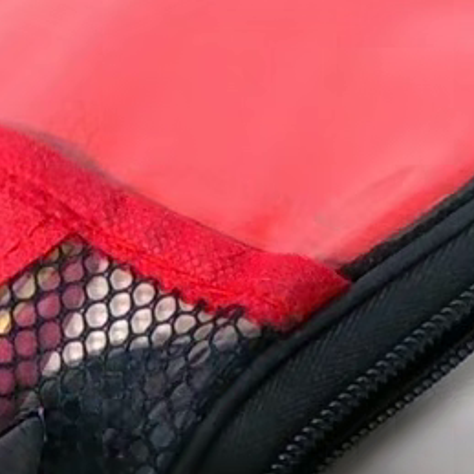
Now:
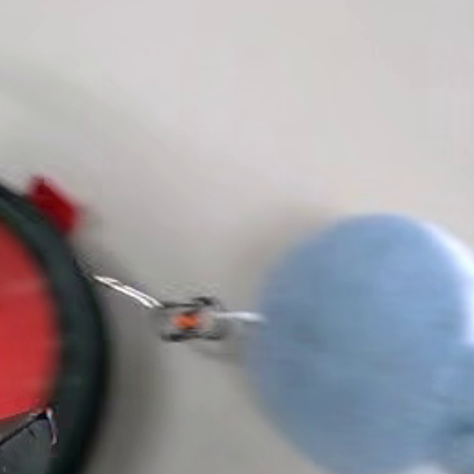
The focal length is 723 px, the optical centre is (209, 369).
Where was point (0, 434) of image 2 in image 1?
on the gripper
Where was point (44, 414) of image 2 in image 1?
on the gripper
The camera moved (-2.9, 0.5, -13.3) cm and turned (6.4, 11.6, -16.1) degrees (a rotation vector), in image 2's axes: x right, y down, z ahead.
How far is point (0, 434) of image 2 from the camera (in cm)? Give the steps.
Same point in image 1: it moves with the camera, so can't triangulate
Depth by eye ≈ 8.9 cm
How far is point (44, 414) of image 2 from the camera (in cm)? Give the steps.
Same point in image 1: it moves with the camera, so can't triangulate
Depth by eye ≈ 10.7 cm
